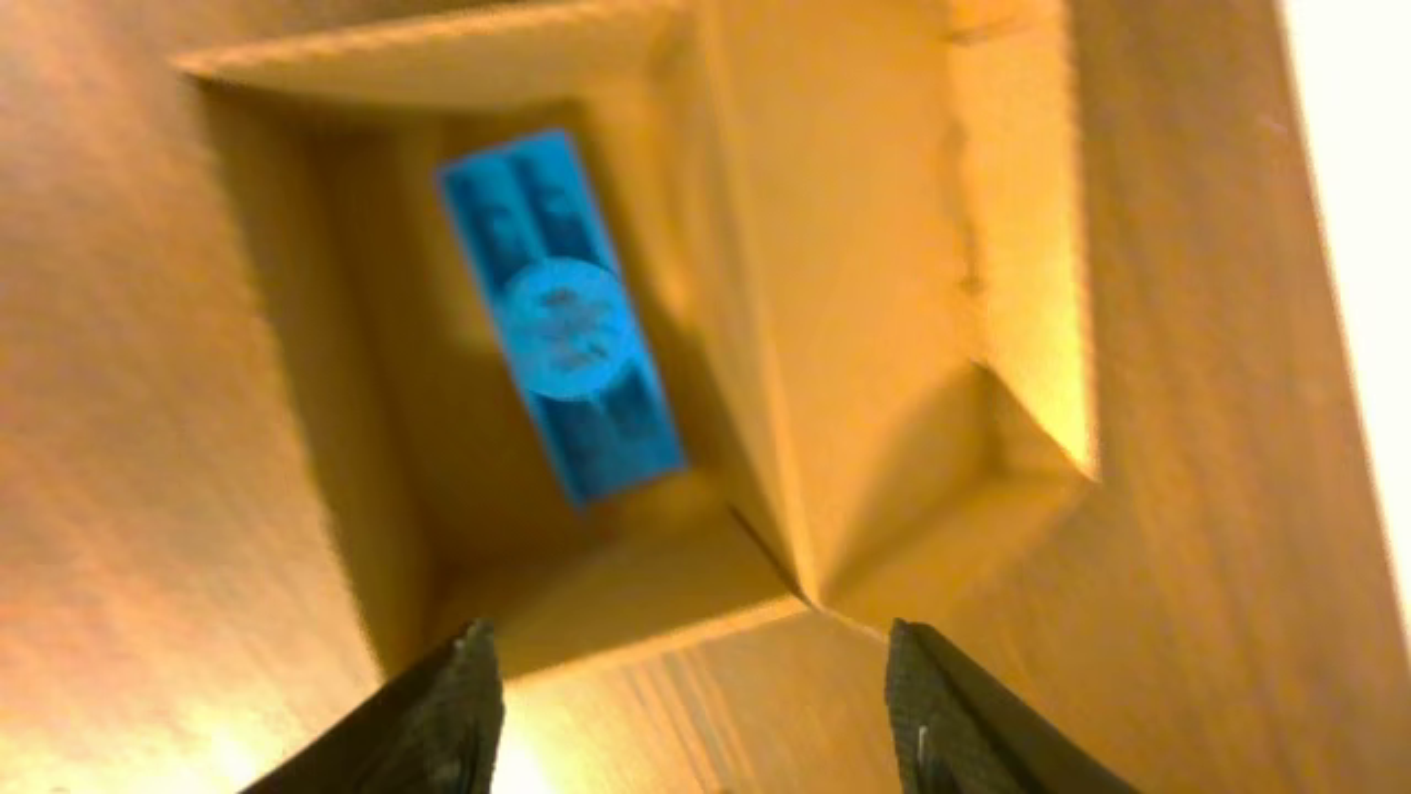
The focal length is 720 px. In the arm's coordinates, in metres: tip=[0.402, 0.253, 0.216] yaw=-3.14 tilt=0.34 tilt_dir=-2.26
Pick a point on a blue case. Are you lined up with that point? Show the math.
Blue case: pixel (516, 190)
Spot straight below the gripper: (590, 400)
Offset right in the picture ≈ -0.026 m
Offset up in the picture ≈ 0.081 m
Picture right, in the arm's axes = (cos(yaw), sin(yaw)) = (cos(-3.14), sin(-3.14)) = (-1.000, -0.002)
Picture up, in the arm's axes = (-sin(yaw), cos(yaw)) = (0.002, -1.000)
Move = offset right * picture right + offset up * picture up = -0.026 * (-1.000, -0.002) + 0.081 * (0.002, -1.000) = (0.026, -0.081) m
Goal = tip + move = (0.402, 0.253) + (0.026, -0.081) = (0.428, 0.172) m
Length of the move = sqrt(0.026^2 + (-0.081)^2) = 0.085 m
Lined up (within 0.02 m)? 0.085 >= 0.02, so no
